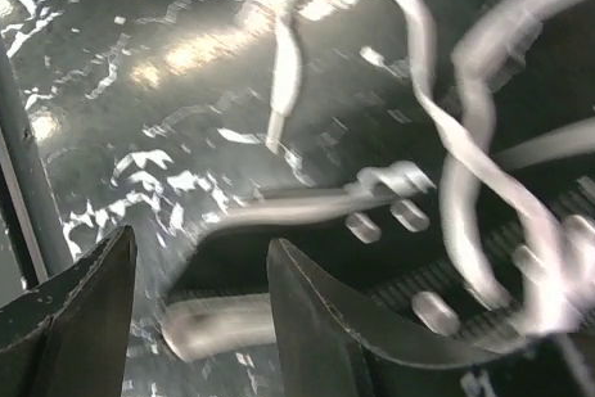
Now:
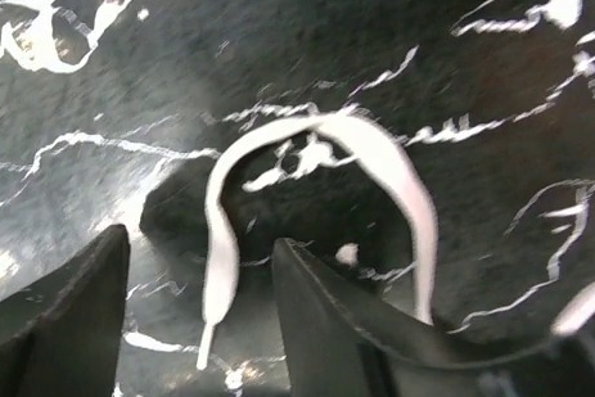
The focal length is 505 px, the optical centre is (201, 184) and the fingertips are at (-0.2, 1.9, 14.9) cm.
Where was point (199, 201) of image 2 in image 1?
[272, 28]
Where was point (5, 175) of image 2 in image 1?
[149, 25]
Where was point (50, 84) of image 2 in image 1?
out of view
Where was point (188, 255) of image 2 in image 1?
[263, 66]
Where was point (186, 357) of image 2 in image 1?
[259, 143]
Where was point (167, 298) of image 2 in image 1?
[248, 99]
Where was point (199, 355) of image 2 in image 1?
[267, 139]
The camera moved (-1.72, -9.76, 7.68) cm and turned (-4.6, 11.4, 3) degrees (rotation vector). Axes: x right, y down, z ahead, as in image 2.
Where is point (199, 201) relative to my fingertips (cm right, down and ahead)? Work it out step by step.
In image 1: (272, 28)
Lens distortion: small
Corrected for the turn = (272, 28) rotated by (4.6, -11.4, -3) degrees = (162, -18)
Shift in y = -18 − 201 = -219 px
Pixels from centre = -18 − 184 = -202 px
Depth = (focal length × move down − pixels from centre × move ahead) ÷ shift = (505 × (-9.76) − (-202) × 7.68) ÷ (-219) = (-4928.8 − (-1551.36)) ÷ (-219) = -3377.44 ÷ (-219) = 15.4 cm
Right of the camera = (x − centre x) × depth ÷ focal length = (199 − 201) × 15.4 ÷ 505 = -0.1 cm
Down from the camera = (y − centre y) × depth ÷ focal length = (201 − 184) × 15.4 ÷ 505 = 0.5 cm
Offset = (right, down, depth) − fingertips = (-0.1, 0.5, 15.4) − (-0.2, 1.9, 14.9) = (0.1, -1.4, 0.5) cm
Between the fingers? maybe
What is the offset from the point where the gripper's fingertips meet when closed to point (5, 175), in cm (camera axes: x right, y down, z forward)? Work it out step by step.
In image 1: (149, 25)
Lens distortion: small
Corrected for the turn = (149, 25) rotated by (4.6, -11.4, -3) degrees = (30, -23)
Shift in y = -23 − 175 = -198 px
Pixels from centre = -23 − 184 = -207 px
Depth = (focal length × move down − pixels from centre × move ahead) ÷ shift = (505 × (-9.76) − (-207) × 7.68) ÷ (-198) = (-4928.8 − (-1589.76)) ÷ (-198) = -3339.04 ÷ (-198) = 16.9 cm
Right of the camera = (x − centre x) × depth ÷ focal length = (5 − 201) × 16.9 ÷ 505 = -6.6 cm
Down from the camera = (y − centre y) × depth ÷ focal length = (175 − 184) × 16.9 ÷ 505 = -0.3 cm
Offset = (right, down, depth) − fingertips = (-6.6, -0.3, 16.9) − (-0.2, 1.9, 14.9) = (-6.4, -2.2, 2.0) cm
Between the fingers? no
